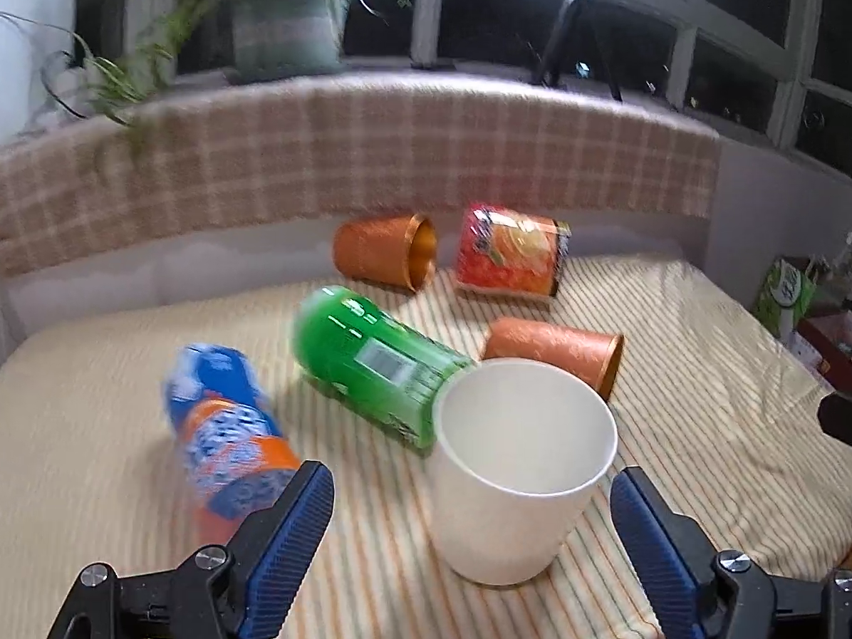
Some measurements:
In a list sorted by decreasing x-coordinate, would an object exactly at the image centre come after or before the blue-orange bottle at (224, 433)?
before
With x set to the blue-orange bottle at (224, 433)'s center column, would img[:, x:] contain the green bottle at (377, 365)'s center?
yes
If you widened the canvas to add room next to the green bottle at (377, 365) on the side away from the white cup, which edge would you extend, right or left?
left
